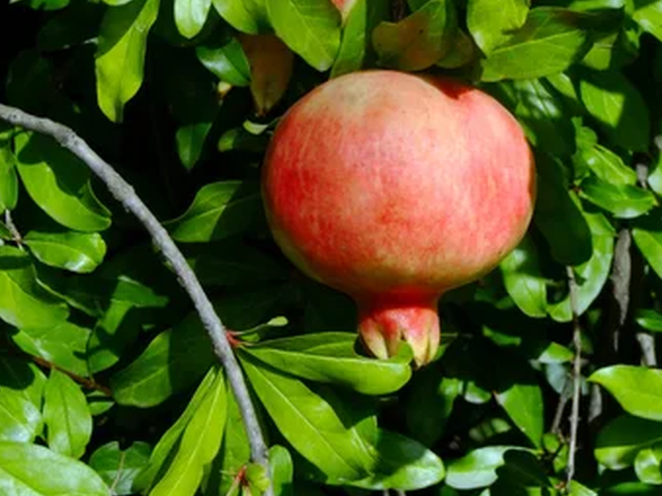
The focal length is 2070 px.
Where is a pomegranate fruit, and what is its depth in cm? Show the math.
Position in the image: (399, 196)
Edges: (375, 71), (426, 360)
Apparent size = √((426 - 375)² + (360 - 71)²) = 293 px
Physical size ≈ 9.1 cm
Distance = focal length · physical size / apparent size = 2070 · 9.1 / 293 = 64.3 cm
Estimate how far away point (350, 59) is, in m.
0.687
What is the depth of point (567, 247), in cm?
75.6
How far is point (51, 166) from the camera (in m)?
0.724
